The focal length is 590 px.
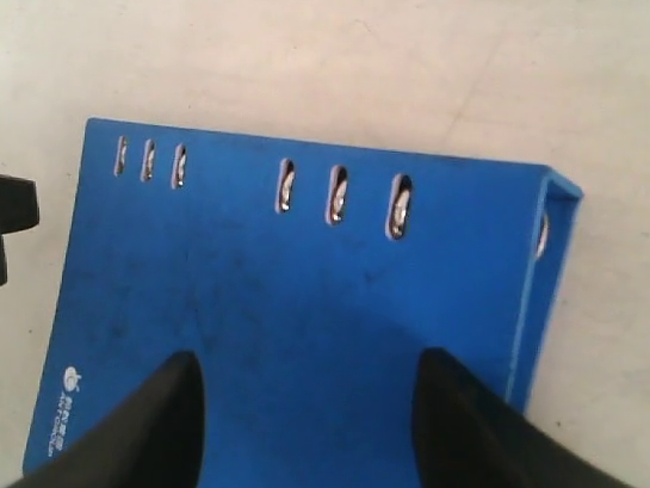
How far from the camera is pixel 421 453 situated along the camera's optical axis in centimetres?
11.3

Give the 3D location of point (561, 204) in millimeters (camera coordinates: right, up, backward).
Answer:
(52, 9, -132)

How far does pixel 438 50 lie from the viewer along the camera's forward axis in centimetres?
16.1

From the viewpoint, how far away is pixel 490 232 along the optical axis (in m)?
0.112

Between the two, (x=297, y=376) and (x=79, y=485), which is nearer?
(x=79, y=485)

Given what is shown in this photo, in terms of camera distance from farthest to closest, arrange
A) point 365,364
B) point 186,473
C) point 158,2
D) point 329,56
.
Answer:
point 158,2 → point 329,56 → point 365,364 → point 186,473

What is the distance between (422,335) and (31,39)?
31.9 centimetres

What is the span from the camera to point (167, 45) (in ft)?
0.811

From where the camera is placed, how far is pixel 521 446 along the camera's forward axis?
3.21 inches

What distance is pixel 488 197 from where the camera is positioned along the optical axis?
0.372ft

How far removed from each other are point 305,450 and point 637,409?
0.069 metres

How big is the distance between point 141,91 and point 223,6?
55 mm

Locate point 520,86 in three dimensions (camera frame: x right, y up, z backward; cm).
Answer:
(4.7, 3.8, -14.4)

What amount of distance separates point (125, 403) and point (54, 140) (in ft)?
0.794

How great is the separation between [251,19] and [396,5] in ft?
0.212

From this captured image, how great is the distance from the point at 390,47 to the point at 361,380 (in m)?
0.098

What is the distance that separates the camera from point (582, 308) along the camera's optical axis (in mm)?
127

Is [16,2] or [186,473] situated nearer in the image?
[186,473]

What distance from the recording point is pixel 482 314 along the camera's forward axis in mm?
111

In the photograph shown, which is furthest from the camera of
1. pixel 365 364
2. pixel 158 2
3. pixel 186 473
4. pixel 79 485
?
pixel 158 2

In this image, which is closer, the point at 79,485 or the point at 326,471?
the point at 79,485

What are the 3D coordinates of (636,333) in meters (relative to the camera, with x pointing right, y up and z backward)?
(0.062, -0.018, -0.120)

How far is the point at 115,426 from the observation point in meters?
0.086
